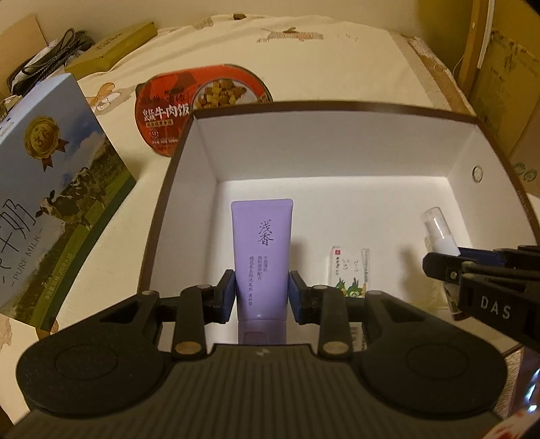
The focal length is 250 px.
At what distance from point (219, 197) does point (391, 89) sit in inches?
16.41

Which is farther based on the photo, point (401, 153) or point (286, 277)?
point (401, 153)

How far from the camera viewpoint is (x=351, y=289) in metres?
0.21

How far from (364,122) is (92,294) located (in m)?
0.38

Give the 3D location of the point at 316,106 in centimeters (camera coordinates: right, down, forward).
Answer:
(5.3, -10.6, 22.7)

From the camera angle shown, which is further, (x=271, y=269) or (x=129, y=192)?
(x=129, y=192)

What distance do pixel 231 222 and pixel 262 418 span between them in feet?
0.86

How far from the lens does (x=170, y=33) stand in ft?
2.39

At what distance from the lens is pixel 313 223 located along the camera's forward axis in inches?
11.18

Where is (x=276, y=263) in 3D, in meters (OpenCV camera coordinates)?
(0.008, 0.027, 0.139)

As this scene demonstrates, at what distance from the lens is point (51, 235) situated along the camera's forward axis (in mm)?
225

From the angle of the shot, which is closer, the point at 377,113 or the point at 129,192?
the point at 377,113

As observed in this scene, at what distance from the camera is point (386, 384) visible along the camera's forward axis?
0.141 ft

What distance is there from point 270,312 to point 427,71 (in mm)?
691

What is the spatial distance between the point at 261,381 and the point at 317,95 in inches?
18.80

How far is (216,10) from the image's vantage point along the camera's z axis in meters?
0.76

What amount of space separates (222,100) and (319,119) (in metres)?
0.14

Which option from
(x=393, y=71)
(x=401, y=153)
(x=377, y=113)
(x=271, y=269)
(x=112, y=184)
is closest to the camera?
(x=271, y=269)

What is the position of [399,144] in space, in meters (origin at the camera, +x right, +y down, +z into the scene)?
(0.161, -0.083, 0.256)

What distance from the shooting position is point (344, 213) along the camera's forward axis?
287 millimetres

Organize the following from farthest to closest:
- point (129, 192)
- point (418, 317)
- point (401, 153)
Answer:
point (129, 192) > point (401, 153) > point (418, 317)

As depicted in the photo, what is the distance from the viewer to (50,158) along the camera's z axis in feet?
0.66

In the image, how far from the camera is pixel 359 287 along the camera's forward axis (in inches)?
8.37
